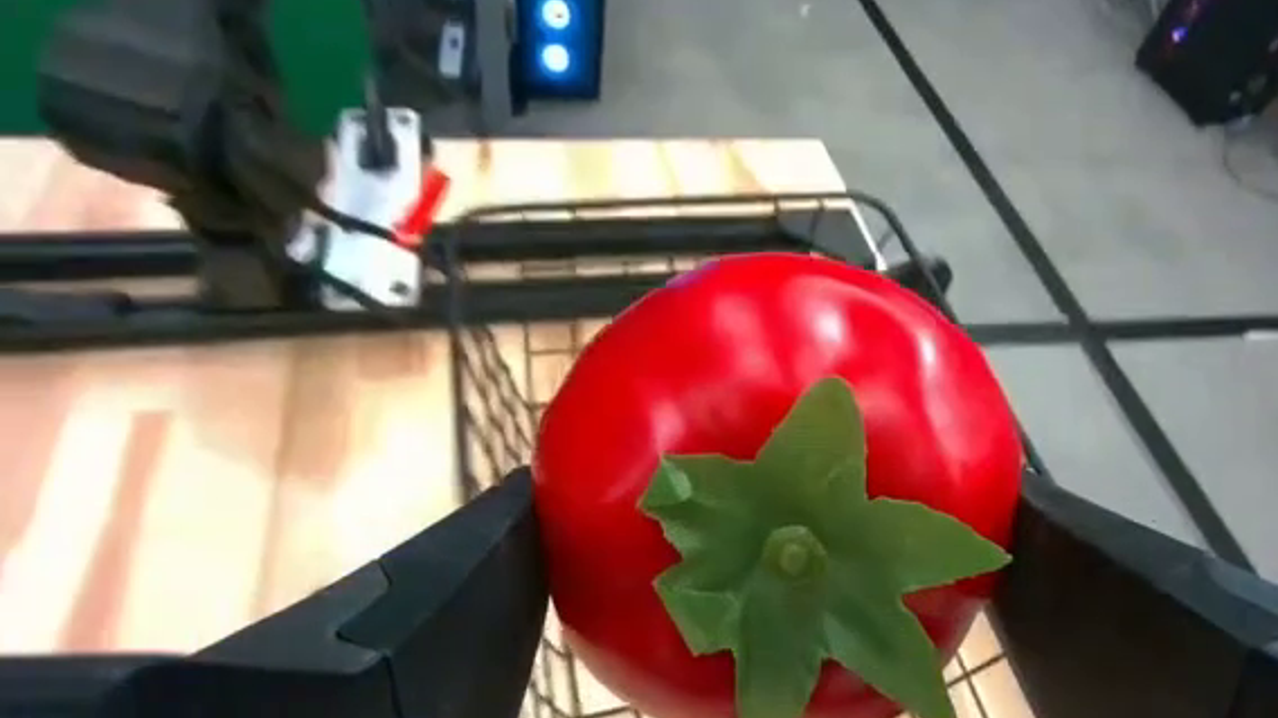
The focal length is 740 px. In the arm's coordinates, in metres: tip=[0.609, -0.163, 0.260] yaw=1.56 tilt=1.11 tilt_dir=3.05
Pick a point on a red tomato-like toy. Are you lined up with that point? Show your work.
Red tomato-like toy: pixel (777, 442)
Spot straight below the gripper: (788, 507)
Offset right in the picture ≈ -0.008 m
Offset up in the picture ≈ -0.010 m (measured in the arm's xy plane; from this camera angle, the point appears above the landing spot)
Picture right, in the arm's axes = (cos(yaw), sin(yaw)) = (cos(1.56), sin(1.56)) = (0.011, 1.000)
Picture up, in the arm's axes = (-sin(yaw), cos(yaw)) = (-1.000, 0.011)
Move = offset right × picture right + offset up × picture up = -0.008 × (0.011, 1.000) + (-0.010) × (-1.000, 0.011) = (0.010, -0.008) m
Target = tip + move = (0.609, -0.163) + (0.010, -0.008) = (0.619, -0.171) m
Length of the move = √(0.010² + (-0.008)²) = 0.013 m
Lined up (within 0.02 m)? 0.013 < 0.02, so yes
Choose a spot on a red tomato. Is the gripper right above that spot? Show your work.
Red tomato: pixel (691, 374)
Spot straight below the gripper: (788, 507)
Offset right in the picture ≈ -0.018 m
Offset up in the picture ≈ -0.001 m
Picture right, in the arm's axes = (cos(yaw), sin(yaw)) = (cos(1.56), sin(1.56)) = (0.011, 1.000)
Picture up, in the arm's axes = (-sin(yaw), cos(yaw)) = (-1.000, 0.011)
Move = offset right × picture right + offset up × picture up = -0.018 × (0.011, 1.000) + (-0.001) × (-1.000, 0.011) = (0.001, -0.018) m
Target = tip + move = (0.609, -0.163) + (0.001, -0.018) = (0.610, -0.181) m
Length of the move = √(0.001² + (-0.018)²) = 0.018 m
Lined up (within 0.02 m)? 0.018 < 0.02, so yes
